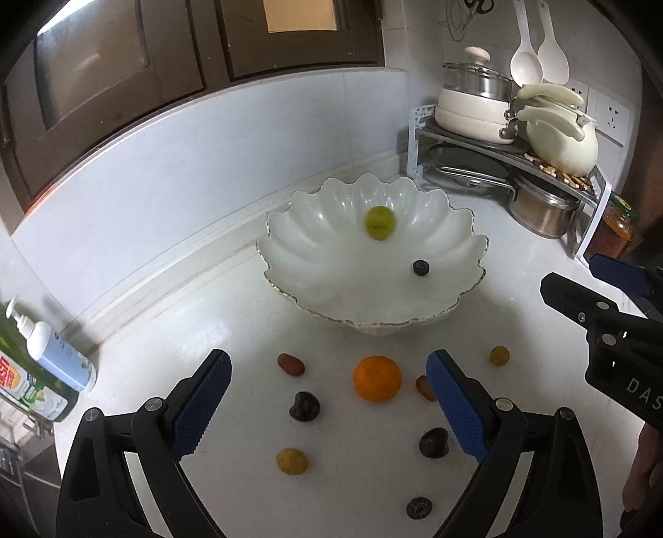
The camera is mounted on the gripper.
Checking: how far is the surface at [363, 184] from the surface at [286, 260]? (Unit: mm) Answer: 183 millimetres
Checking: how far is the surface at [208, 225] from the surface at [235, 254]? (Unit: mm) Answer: 68 millimetres
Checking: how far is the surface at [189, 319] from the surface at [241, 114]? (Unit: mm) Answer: 300 millimetres
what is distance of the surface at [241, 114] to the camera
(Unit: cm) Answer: 28.7 centimetres
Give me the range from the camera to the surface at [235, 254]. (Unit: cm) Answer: 39.9 centimetres
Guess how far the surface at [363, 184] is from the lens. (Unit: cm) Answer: 38.9 centimetres
